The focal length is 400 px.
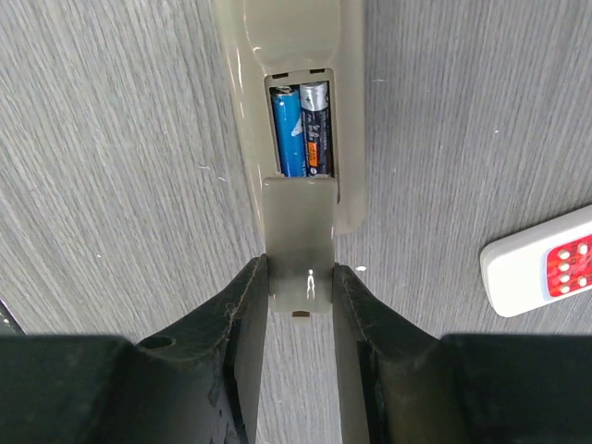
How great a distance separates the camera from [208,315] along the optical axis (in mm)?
90

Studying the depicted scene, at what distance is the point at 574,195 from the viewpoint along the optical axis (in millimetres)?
205

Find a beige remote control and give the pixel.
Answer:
[293,45]

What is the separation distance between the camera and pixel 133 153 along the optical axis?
170 mm

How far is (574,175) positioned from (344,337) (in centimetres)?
17.6

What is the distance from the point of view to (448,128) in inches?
6.92

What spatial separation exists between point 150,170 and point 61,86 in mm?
45

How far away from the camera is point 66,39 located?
0.14m

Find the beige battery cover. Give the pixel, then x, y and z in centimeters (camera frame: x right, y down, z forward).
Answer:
(300, 222), at (0.1, 0.0, 13.4)

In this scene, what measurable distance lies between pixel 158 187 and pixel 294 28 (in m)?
0.09

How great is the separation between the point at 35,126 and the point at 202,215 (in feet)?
0.24

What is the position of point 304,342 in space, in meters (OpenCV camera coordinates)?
(0.006, 0.077, 0.253)

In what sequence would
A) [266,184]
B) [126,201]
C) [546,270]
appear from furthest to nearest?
[546,270] > [126,201] > [266,184]

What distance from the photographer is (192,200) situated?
7.31 inches

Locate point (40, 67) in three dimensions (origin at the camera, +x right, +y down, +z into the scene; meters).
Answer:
(-0.093, -0.056, 0.148)

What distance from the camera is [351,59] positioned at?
0.14 m

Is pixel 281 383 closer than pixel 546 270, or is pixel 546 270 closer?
pixel 546 270

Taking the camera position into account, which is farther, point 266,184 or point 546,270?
point 546,270

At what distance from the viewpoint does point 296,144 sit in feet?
0.49
